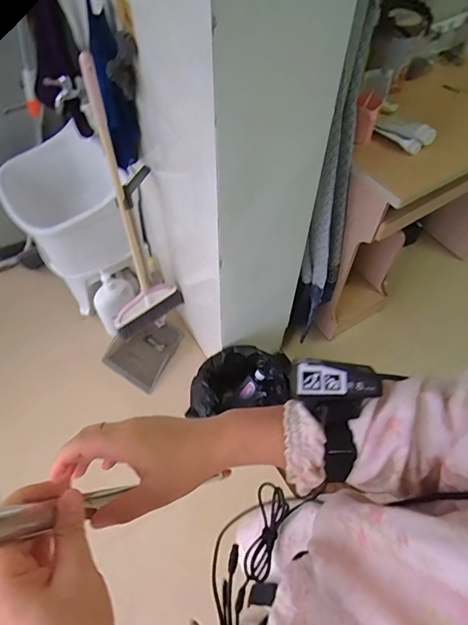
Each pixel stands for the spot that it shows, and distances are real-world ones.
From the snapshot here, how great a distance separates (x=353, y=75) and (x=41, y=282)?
60.78 inches

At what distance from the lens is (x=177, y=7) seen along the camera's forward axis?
2.036ft

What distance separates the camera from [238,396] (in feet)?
4.511

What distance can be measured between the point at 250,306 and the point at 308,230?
1.011ft

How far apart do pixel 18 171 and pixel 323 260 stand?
1057 mm

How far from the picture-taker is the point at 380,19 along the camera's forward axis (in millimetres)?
1145

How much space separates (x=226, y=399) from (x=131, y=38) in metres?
1.026

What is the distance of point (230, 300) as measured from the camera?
122.6cm

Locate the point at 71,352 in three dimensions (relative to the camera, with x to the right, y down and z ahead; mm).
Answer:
(-666, 164, 1689)

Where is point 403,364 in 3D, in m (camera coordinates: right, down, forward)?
(0.717, 0.219, 1.741)

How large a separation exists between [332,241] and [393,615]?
1.085m

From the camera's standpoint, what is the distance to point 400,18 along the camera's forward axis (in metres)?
1.106

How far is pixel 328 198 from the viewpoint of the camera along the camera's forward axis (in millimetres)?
1077

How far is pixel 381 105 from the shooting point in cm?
117.7

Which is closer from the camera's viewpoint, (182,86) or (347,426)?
(347,426)

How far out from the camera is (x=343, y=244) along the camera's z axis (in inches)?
51.08

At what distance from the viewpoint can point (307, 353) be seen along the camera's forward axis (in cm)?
168.7

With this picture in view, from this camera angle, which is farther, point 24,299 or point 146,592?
point 24,299

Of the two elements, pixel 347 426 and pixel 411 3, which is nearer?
pixel 347 426

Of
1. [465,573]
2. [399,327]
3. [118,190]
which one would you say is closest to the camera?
[465,573]

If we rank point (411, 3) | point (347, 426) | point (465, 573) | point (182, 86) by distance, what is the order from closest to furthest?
point (465, 573)
point (347, 426)
point (182, 86)
point (411, 3)

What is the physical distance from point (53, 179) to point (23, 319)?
730 millimetres

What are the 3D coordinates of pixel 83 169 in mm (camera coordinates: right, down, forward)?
(-529, -502, 1452)
